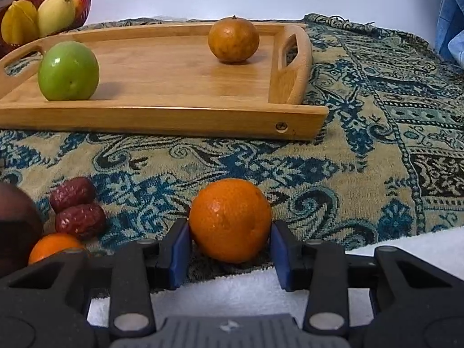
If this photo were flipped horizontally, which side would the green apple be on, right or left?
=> right
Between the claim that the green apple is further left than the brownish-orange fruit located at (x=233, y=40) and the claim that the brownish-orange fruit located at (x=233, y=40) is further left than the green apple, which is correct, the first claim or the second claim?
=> the first claim
